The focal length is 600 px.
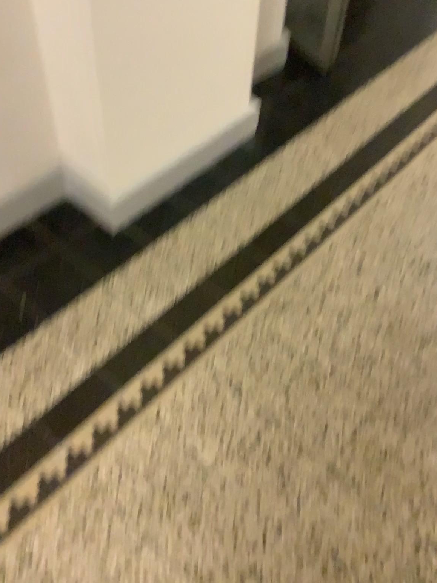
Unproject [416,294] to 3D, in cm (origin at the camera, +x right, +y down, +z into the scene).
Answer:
(57, 1, 174)

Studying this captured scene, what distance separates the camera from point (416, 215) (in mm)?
1967

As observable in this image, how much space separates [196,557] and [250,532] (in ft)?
0.45

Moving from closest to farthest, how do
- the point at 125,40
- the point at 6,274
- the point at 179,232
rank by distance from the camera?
1. the point at 125,40
2. the point at 6,274
3. the point at 179,232

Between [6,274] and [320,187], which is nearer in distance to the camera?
[6,274]

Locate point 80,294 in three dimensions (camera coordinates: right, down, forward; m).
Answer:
(-0.40, 0.01, 1.75)

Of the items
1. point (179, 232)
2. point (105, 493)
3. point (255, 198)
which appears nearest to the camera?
point (105, 493)

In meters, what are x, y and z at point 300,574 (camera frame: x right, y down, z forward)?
(0.18, 0.63, 1.38)

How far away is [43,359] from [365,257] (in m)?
1.00

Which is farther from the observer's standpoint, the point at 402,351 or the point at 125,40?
the point at 402,351

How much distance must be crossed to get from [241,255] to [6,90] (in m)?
0.84

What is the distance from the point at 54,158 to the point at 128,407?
822 millimetres

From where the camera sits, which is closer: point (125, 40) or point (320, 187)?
point (125, 40)

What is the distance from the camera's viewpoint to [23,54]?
1.55m

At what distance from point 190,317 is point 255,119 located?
2.63 ft

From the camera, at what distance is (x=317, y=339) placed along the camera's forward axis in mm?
1680

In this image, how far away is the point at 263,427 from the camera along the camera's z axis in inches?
59.4

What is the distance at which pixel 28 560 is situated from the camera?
1346 mm

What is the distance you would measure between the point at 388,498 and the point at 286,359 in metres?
0.43

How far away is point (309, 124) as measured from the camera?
2093 millimetres

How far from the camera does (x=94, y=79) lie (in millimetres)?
1484

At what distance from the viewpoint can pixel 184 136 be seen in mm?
1900

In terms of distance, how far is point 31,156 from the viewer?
1768mm
